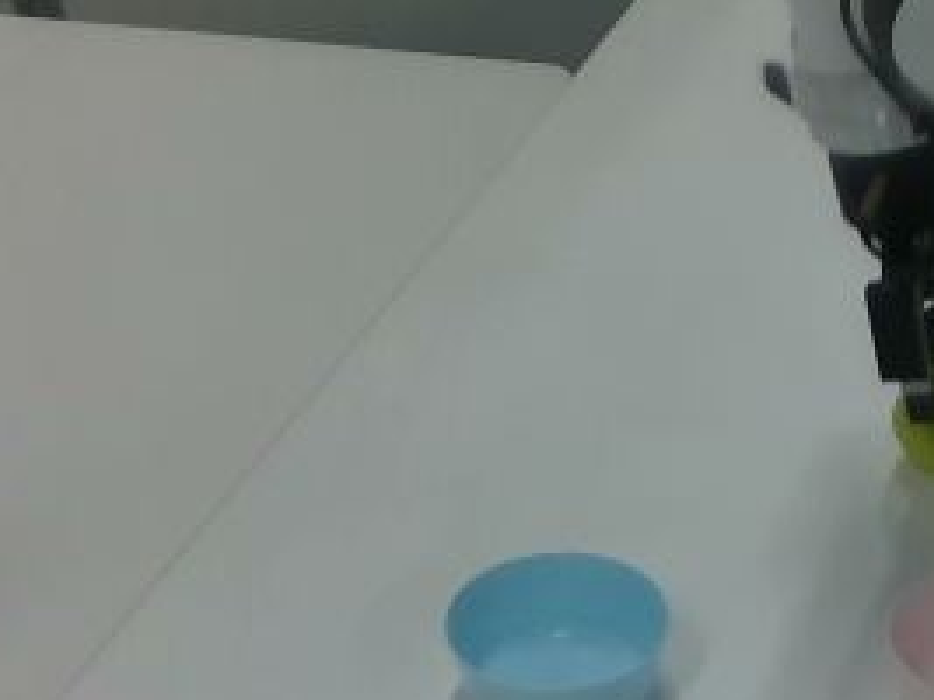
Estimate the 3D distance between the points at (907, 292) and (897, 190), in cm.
5.3
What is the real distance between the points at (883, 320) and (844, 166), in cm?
8.4
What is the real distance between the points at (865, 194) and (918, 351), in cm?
8.8
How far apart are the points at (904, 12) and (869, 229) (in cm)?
20.7
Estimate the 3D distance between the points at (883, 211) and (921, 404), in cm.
11.4
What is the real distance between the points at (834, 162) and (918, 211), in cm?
5.2
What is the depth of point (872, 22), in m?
0.973
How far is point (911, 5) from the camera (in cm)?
94.4
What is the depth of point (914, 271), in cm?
114.2
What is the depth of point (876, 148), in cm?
111.2
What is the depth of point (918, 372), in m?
1.144
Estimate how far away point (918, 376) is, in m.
1.146
